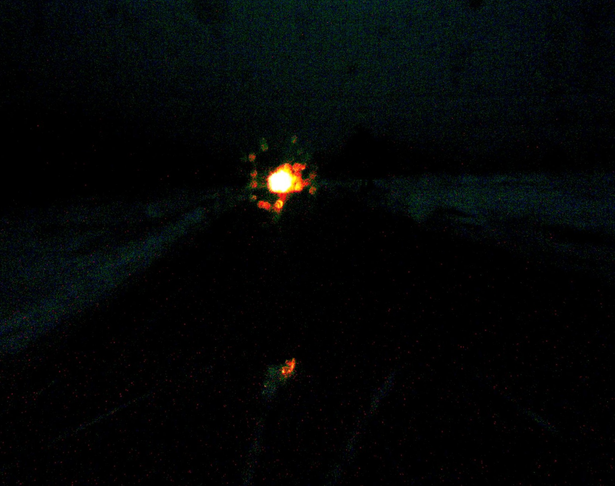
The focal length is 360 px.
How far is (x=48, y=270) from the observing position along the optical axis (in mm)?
9043

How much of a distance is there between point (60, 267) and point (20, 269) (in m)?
1.00

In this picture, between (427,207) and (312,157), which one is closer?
(427,207)

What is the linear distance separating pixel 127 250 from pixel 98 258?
88 cm

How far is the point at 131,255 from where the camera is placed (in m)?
9.99

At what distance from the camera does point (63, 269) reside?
904 centimetres

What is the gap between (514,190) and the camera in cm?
2774

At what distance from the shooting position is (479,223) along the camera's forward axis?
13.0 m

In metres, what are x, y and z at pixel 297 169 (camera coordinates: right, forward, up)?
(-1.65, 60.89, 12.43)

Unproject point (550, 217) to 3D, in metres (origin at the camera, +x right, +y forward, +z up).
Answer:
(8.52, 13.68, 0.97)

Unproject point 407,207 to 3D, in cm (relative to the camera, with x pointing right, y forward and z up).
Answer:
(551, 2065, 198)

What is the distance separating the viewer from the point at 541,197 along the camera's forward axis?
21187 mm

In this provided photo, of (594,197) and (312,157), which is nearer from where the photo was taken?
(594,197)

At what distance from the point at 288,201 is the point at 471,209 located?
11.6 meters

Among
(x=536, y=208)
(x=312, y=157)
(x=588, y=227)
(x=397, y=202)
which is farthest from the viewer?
(x=312, y=157)

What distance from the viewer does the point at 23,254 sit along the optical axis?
11.5 metres

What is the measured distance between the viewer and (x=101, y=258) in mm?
10049

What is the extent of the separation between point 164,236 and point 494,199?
18186mm

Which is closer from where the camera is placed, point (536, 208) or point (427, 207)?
point (536, 208)

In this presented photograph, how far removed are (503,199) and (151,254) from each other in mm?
19137

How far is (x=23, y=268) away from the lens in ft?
30.1

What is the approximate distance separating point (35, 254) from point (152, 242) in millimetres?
3832

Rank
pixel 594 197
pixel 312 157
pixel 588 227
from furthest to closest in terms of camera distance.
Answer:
pixel 312 157, pixel 594 197, pixel 588 227
